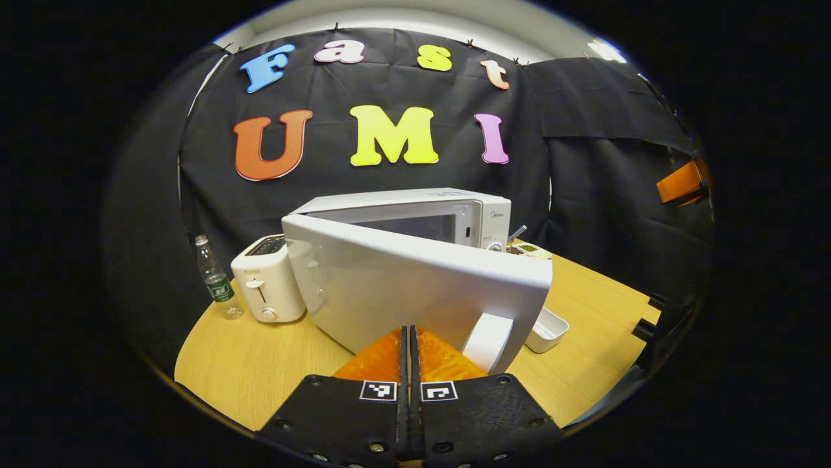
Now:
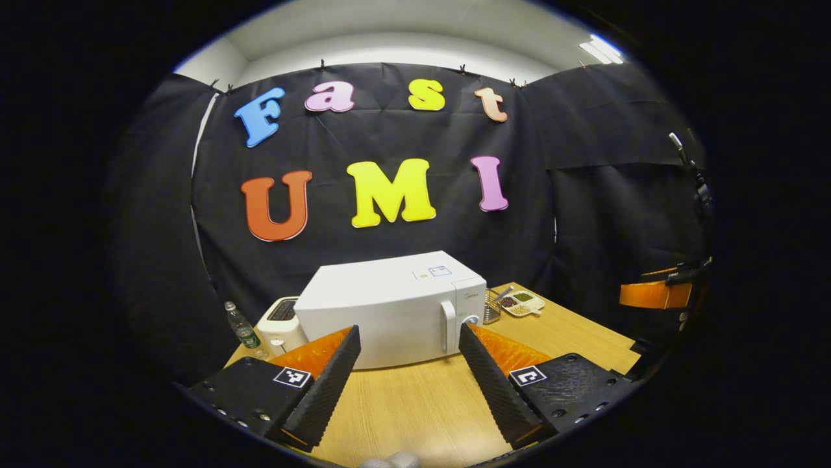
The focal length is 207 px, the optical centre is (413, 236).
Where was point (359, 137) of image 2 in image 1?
[366, 85]
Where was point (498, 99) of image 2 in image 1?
[502, 71]
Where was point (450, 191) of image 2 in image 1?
[453, 140]
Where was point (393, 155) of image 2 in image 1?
[398, 102]
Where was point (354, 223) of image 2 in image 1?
[353, 161]
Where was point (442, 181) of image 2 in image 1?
[446, 130]
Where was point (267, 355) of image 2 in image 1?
[241, 312]
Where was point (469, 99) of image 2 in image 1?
[474, 67]
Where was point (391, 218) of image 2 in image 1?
[392, 159]
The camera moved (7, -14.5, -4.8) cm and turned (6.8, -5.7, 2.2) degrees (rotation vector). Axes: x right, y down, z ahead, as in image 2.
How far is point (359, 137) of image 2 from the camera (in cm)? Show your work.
Same point in image 1: (366, 85)
Lens distortion: too large to triangulate
Depth ≈ 73.7 cm
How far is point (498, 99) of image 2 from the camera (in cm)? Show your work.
Same point in image 1: (502, 71)
Lens distortion: too large to triangulate
Depth ≈ 84.9 cm
